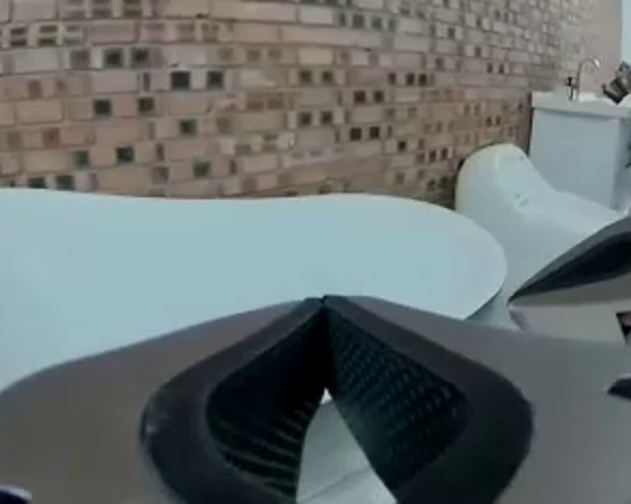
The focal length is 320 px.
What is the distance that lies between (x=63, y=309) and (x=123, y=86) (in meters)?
0.539

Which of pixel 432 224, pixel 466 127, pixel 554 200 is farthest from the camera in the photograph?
pixel 466 127

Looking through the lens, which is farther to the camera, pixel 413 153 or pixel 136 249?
pixel 413 153

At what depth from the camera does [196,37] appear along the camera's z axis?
0.654m

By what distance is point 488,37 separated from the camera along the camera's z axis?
1.081 metres

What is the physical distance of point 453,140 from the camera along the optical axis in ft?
4.070

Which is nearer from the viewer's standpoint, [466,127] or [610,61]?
[466,127]

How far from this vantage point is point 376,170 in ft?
3.668

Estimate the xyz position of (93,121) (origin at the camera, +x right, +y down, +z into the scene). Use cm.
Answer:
(-55.1, -27.9, 65.6)

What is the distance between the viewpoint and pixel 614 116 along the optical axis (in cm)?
107.8

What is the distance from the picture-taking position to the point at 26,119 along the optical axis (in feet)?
1.908

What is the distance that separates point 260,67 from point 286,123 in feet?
0.595

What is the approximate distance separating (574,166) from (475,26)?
2.954 feet

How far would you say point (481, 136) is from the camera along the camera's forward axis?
1321 mm

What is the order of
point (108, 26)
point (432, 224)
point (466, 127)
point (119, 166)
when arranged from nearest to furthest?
point (108, 26) → point (119, 166) → point (432, 224) → point (466, 127)

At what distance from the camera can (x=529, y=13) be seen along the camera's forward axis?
1.141 meters

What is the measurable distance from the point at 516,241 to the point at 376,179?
545mm

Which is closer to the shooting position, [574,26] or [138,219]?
[138,219]

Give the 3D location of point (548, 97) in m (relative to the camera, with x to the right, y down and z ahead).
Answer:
(1.225, -0.700, 1.326)

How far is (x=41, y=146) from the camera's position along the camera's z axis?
63.1 cm

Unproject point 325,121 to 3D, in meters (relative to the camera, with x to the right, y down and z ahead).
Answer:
(0.031, -0.395, 0.933)

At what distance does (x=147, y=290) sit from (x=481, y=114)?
56.26 inches

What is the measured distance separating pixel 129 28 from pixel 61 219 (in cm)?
49.2
